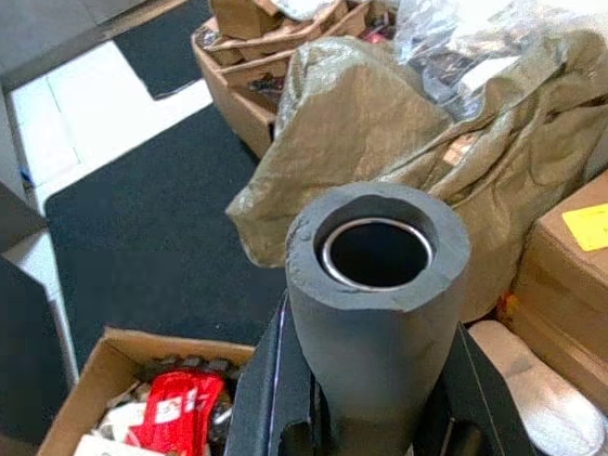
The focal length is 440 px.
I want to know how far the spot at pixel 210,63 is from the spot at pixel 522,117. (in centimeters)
Around 82.2 centimeters
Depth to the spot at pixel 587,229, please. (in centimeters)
Around 57.7 centimeters
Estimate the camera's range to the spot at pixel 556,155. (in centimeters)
Around 65.2 centimeters
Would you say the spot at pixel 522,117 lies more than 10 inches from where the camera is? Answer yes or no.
Yes
